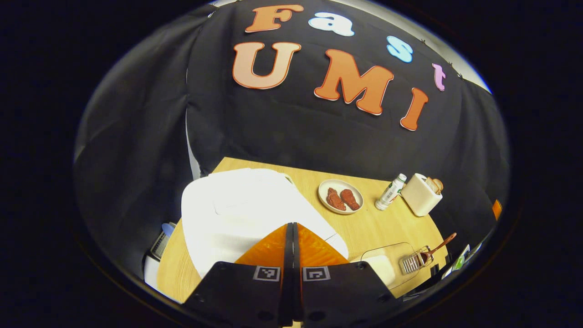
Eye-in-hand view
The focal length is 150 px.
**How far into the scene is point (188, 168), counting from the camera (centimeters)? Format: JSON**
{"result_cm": 80.9}

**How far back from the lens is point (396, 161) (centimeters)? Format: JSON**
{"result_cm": 71.9}

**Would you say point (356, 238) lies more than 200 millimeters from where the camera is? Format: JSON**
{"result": true}

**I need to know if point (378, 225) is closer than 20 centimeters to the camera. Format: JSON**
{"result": false}

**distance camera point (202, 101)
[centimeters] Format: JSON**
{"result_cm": 62.4}

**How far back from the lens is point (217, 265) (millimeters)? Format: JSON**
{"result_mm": 60}

